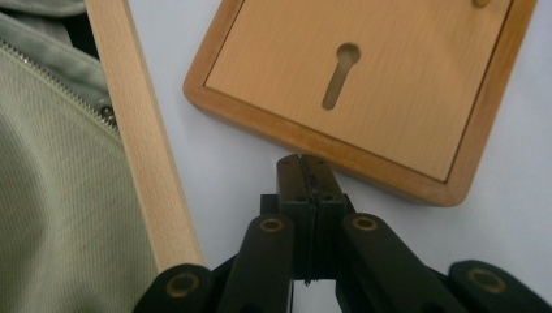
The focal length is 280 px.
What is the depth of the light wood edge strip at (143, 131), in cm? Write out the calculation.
Real size ≈ 2.5 cm
Opposite edges: (122, 138), (164, 126)
Size in pixels = √((164 - 122)² + (138 - 126)²) = 44 px
Distance = focal length · real size / size in pixels = 280 · 2.5 / 44 = 15.9 cm
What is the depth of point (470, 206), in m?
0.128
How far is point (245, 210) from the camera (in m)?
0.141
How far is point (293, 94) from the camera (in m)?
0.137
